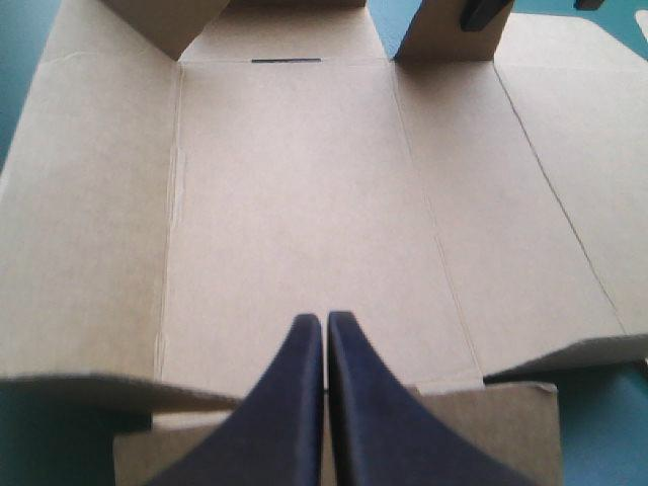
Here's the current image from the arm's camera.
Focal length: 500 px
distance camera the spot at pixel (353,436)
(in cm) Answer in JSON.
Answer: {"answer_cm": 6.9}
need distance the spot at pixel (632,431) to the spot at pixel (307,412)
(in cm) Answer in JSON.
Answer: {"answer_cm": 27.5}
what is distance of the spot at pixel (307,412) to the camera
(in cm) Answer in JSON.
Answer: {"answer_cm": 7.7}
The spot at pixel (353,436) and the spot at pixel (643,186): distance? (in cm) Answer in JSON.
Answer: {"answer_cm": 39.1}
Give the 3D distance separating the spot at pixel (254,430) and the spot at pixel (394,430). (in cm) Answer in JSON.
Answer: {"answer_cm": 2.0}
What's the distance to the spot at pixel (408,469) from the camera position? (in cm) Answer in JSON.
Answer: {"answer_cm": 6.0}
